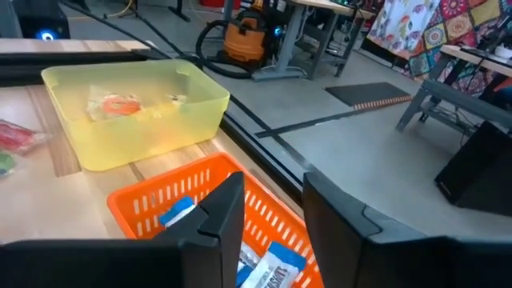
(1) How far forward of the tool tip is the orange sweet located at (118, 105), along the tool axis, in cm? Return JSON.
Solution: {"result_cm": 25.1}
